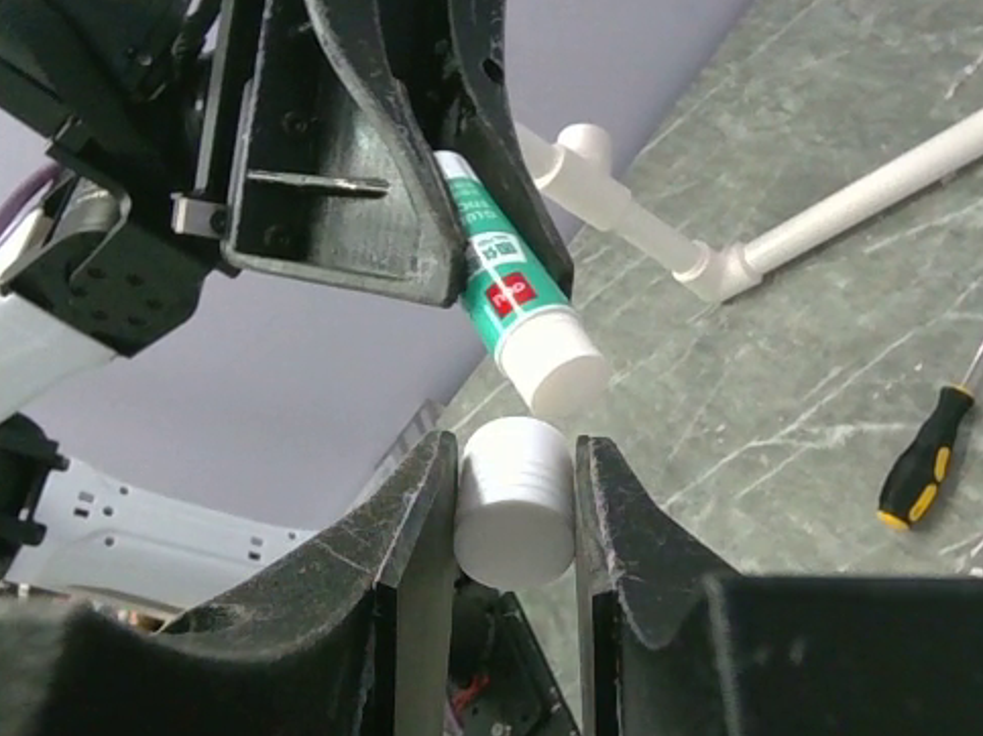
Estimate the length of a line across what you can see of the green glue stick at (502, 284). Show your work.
Real size ≈ 1.8 cm
Endpoints: (467, 309), (538, 261)
Size in pixels = √((538 - 467)² + (309 - 261)²) = 86 px
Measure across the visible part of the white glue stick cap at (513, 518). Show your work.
Real size ≈ 2.8 cm
Endpoints: (513, 417), (513, 588)
Size in pixels = 588 - 417 = 171 px
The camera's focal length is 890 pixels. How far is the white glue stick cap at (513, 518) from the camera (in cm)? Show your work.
Distance from the camera = focal length × real size / size in pixels = 890 × 2.8 / 171 = 14.6 cm
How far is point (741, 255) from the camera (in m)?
0.636
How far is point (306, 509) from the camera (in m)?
0.938
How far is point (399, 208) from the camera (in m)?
0.200
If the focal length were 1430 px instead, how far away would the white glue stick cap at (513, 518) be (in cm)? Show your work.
Distance from the camera = focal length × real size / size in pixels = 1430 × 2.8 / 171 = 23.4 cm
